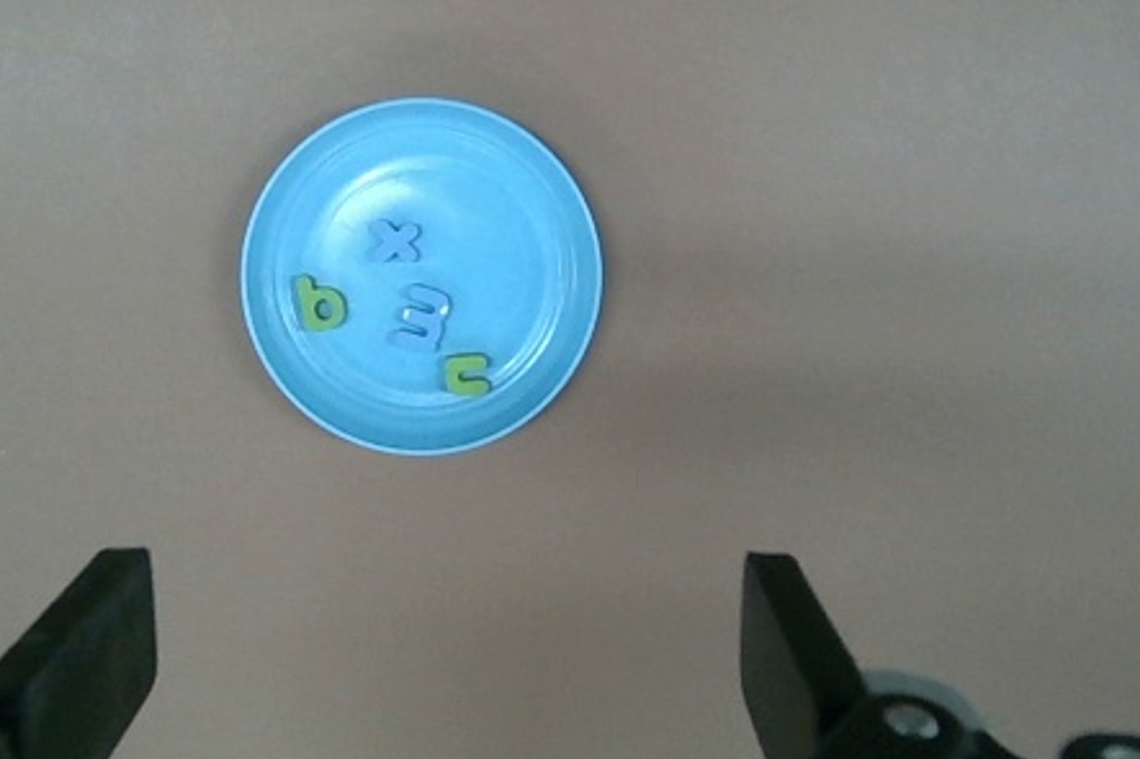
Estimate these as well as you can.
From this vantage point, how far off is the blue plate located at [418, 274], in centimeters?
57.5 cm.

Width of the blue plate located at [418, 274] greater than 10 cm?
Yes.

